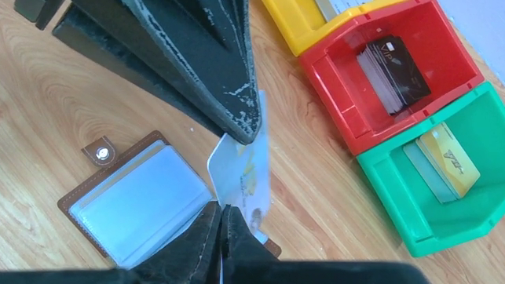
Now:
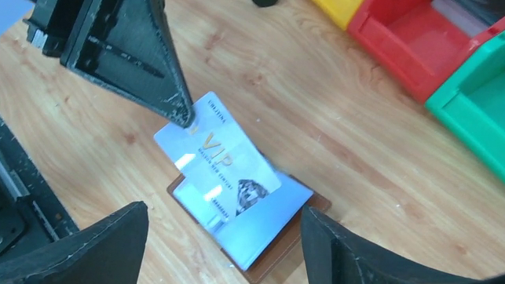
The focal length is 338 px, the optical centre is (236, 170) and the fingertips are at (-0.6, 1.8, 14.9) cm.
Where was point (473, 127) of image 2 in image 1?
[393, 189]
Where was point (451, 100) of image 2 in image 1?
[382, 161]
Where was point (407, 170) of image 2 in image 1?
[330, 214]
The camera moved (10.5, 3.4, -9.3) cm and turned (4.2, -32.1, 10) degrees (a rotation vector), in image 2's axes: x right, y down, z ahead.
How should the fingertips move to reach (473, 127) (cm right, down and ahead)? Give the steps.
In image 1: (393, 189)
Lens distortion: small
Corrected for the turn = (393, 189) rotated by (-4.2, 32.1, -10) degrees = (763, 165)
Parallax in x = 763 - 473 = 290 px
Pixels from centre = 763 - 236 = 527 px
Depth = (focal length * move right - pixels from centre * move ahead) / parallax = (338 * 10.5 - 527 * (-9.3)) / 290 = (3549 - (-4901.1)) / 290 = 8450.1 / 290 = 29.1 cm
Right of the camera ~ 20.7 cm
Down from the camera ~ -3.8 cm
From the fingertips = (right, down, depth) - fingertips = (20.7, -3.8, 29.1) - (-0.6, 1.8, 14.9) = (21.3, -5.6, 14.2) cm
Would closing now pinch that exact spot? no
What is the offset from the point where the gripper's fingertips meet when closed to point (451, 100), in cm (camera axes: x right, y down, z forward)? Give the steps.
In image 1: (382, 161)
Lens distortion: small
Corrected for the turn = (382, 161) rotated by (-4.2, 32.1, -10) degrees = (719, 124)
Parallax in x = 719 - 451 = 268 px
Pixels from centre = 719 - 236 = 483 px
Depth = (focal length * move right - pixels from centre * move ahead) / parallax = (338 * 10.5 - 483 * (-9.3)) / 268 = (3549 - (-4491.9)) / 268 = 8040.9 / 268 = 30.0 cm
Right of the camera ~ 19.4 cm
Down from the camera ~ -6.3 cm
From the fingertips = (right, down, depth) - fingertips = (19.4, -6.3, 30.0) - (-0.6, 1.8, 14.9) = (20.0, -8.1, 15.1) cm
Would closing now pinch that exact spot? no
